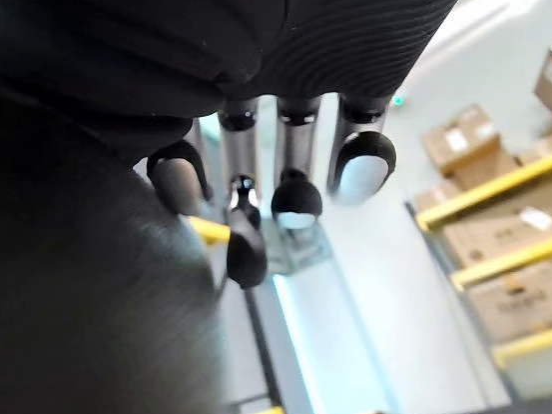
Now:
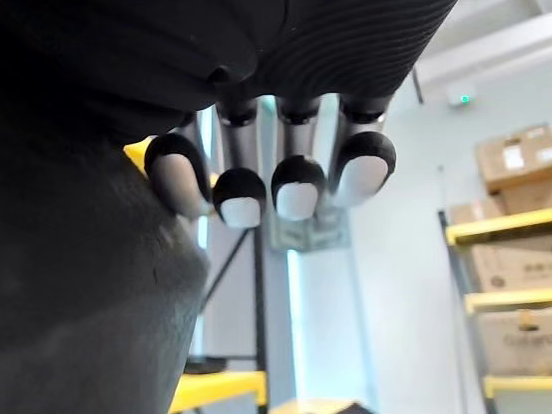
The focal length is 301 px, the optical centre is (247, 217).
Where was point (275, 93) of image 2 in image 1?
on the gripper
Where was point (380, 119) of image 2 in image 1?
on the gripper
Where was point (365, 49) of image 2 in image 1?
on the gripper
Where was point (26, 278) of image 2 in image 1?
moved
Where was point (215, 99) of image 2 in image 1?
on the gripper
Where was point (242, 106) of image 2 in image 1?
on the gripper
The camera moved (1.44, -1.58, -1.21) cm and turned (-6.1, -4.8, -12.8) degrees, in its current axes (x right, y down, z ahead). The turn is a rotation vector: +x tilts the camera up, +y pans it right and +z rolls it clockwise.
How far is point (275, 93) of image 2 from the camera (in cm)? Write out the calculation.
Same point in image 1: it moves with the camera, so can't triangulate
Estimated depth: about 8.7 cm
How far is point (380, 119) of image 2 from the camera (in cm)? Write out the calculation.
Same point in image 1: it moves with the camera, so can't triangulate
Estimated depth: about 9.5 cm
